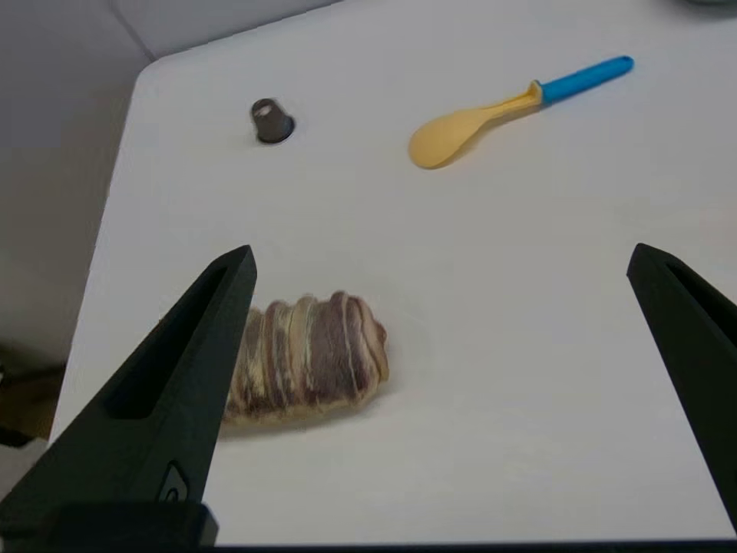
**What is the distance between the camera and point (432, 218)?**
332 mm

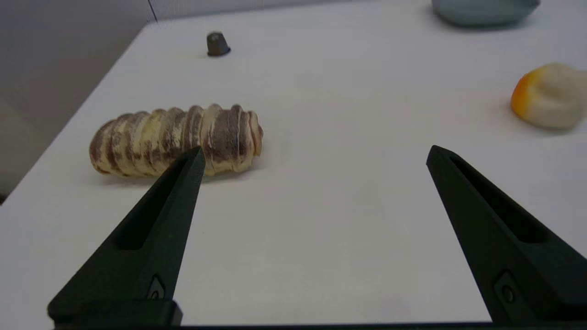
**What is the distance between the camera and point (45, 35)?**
566 mm

